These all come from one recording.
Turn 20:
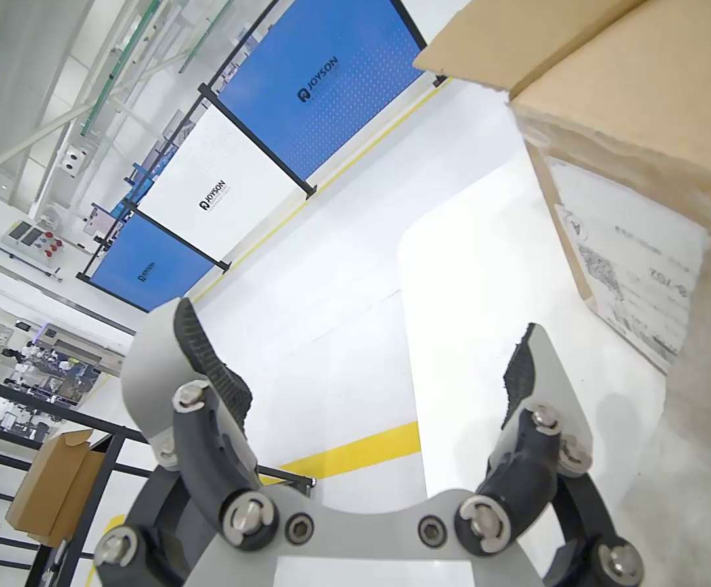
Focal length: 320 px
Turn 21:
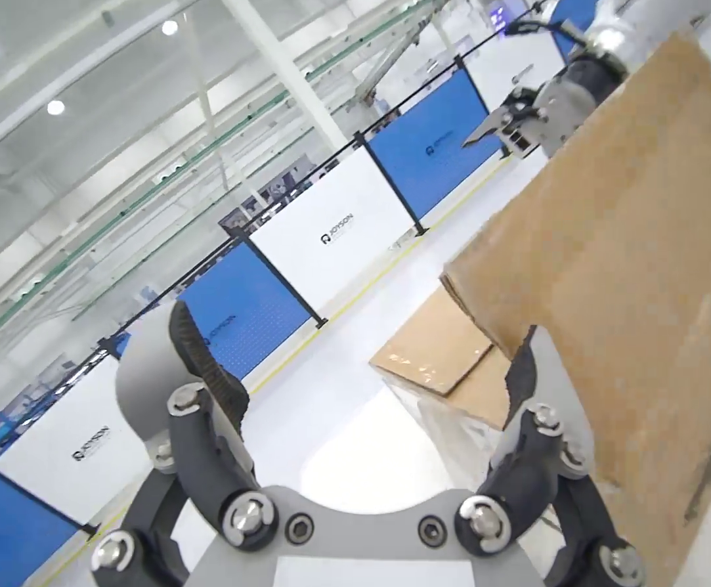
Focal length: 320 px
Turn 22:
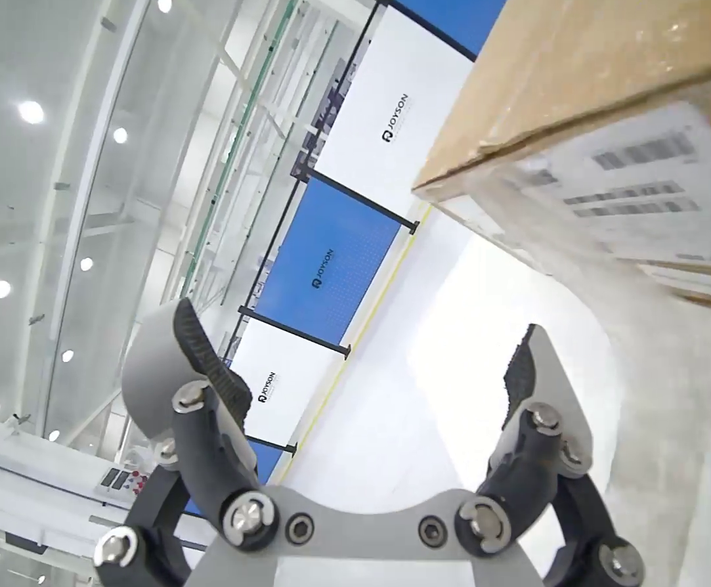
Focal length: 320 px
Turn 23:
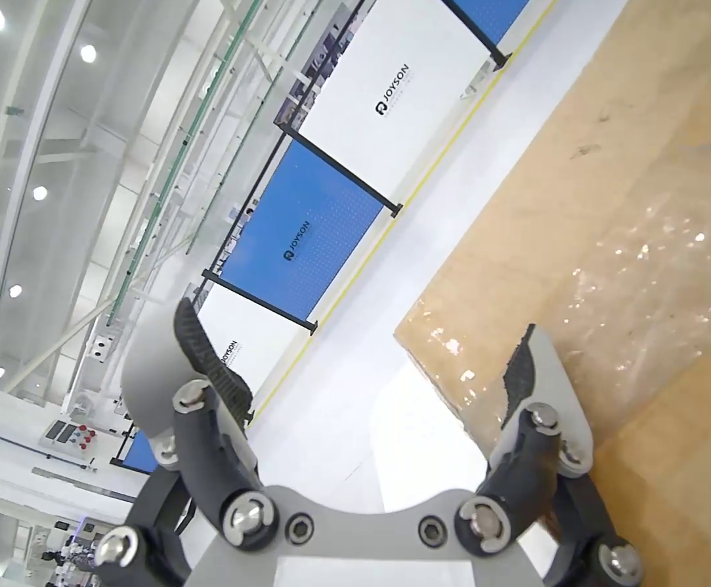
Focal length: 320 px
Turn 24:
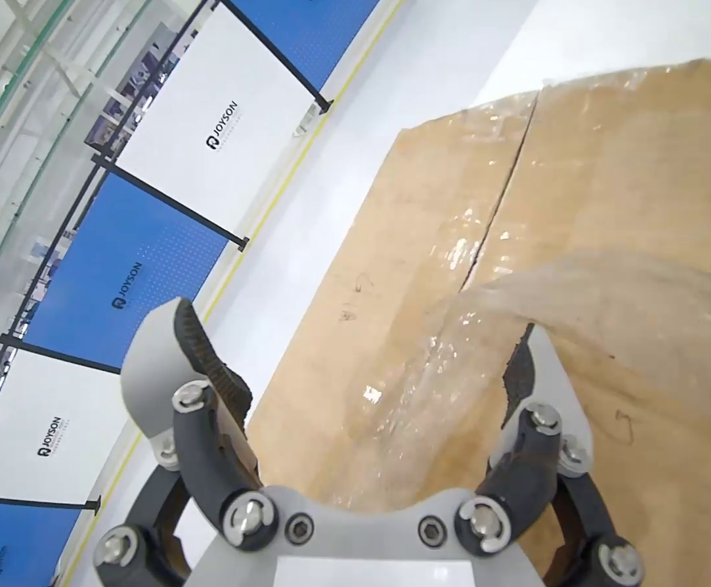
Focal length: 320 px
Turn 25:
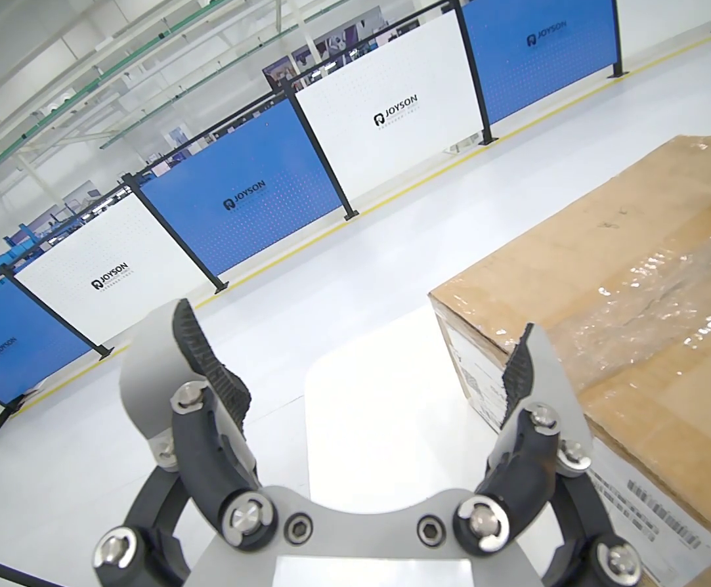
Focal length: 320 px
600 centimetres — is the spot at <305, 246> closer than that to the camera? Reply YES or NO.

YES

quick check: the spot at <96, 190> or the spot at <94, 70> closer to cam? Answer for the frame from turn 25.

the spot at <94, 70>

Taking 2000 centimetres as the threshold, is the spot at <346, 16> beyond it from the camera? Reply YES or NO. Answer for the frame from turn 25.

NO

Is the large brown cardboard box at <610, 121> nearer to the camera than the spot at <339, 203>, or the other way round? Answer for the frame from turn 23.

the large brown cardboard box at <610, 121>

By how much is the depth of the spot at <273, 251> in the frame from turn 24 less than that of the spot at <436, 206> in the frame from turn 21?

105 centimetres

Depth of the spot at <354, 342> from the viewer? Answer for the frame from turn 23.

231 centimetres

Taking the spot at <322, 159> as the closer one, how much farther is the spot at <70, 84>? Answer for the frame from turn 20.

368 centimetres

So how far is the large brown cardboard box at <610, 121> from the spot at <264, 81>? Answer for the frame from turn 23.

1079 centimetres

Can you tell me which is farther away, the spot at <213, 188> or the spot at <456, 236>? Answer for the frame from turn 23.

the spot at <213, 188>

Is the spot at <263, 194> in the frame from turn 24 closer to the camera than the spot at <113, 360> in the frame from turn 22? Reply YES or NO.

YES

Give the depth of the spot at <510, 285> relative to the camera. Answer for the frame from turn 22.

141 centimetres

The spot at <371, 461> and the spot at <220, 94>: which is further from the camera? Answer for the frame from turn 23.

the spot at <220, 94>

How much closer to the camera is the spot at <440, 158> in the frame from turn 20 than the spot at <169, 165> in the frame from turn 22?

472 centimetres

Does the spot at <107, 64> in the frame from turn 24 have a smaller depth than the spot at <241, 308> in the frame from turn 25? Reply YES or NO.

NO

